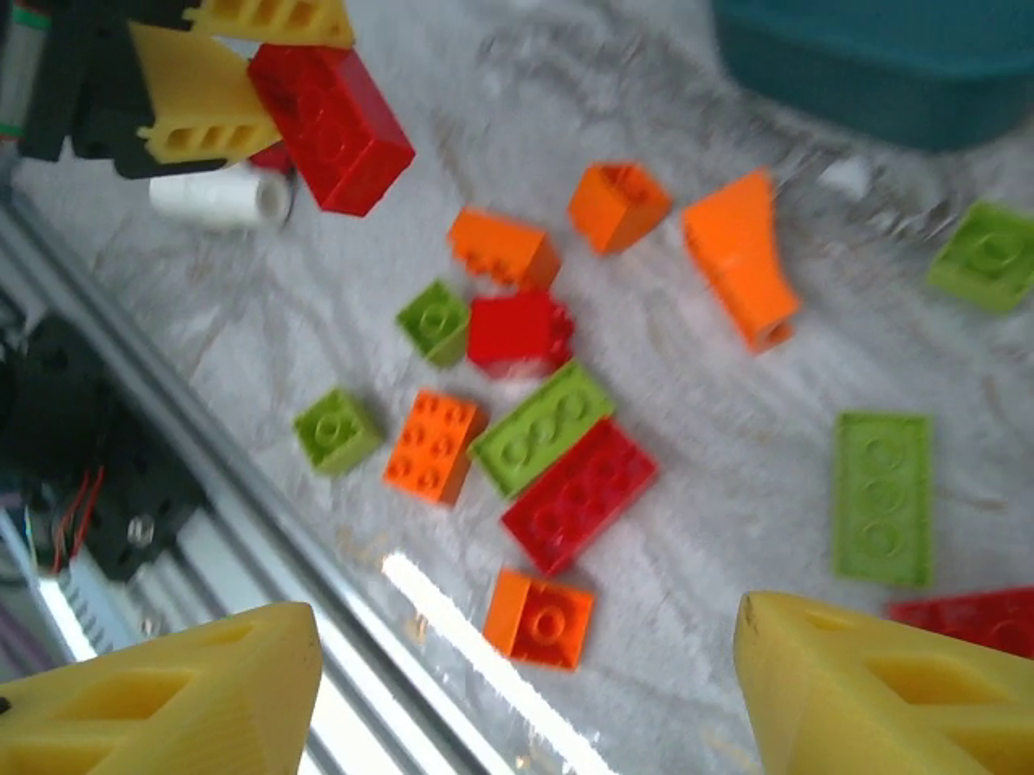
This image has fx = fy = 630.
What is the distance between the green brick at column 881, row 509 and the small orange plastic brick at column 731, row 226, measured point to point?
=> 0.12 metres or so.
For the log: distance between the green lego at column 986, row 265 and the orange oblong brick at column 428, row 464?
=> Looks like 0.24 metres.
What's the z-distance of the green lego at column 986, row 265 from the camera?
=> About 0.24 metres from the camera.
